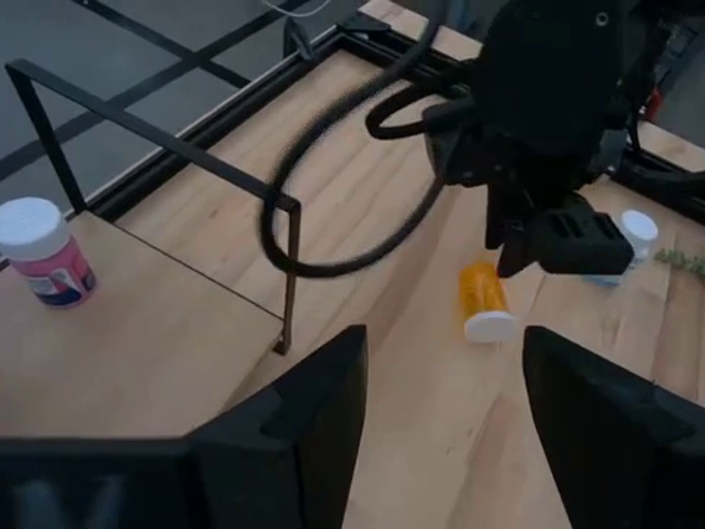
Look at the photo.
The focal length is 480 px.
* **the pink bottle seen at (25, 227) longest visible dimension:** 3 in.
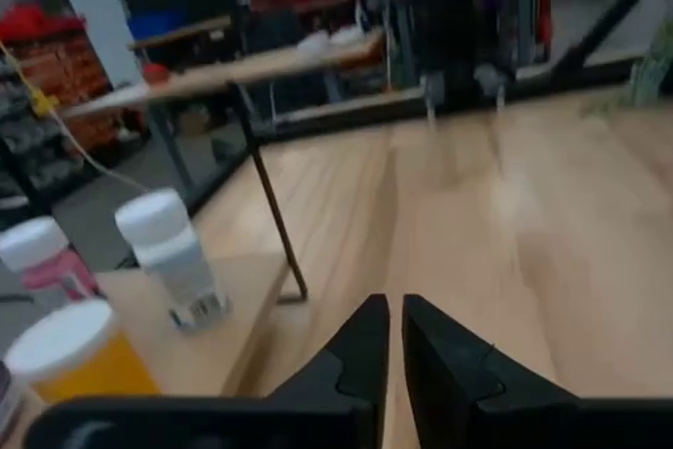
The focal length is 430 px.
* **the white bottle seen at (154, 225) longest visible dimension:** 4 in.
